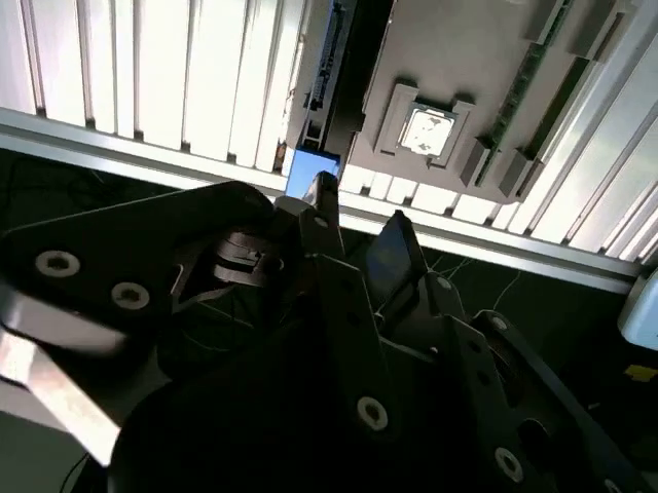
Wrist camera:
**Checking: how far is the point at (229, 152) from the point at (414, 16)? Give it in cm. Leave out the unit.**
17.8

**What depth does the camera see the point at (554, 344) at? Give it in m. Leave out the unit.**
1.647

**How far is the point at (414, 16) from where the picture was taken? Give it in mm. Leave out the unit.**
281

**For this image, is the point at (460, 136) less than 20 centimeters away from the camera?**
No

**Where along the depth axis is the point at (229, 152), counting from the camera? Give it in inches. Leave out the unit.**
13.7

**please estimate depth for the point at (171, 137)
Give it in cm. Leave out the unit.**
34.1

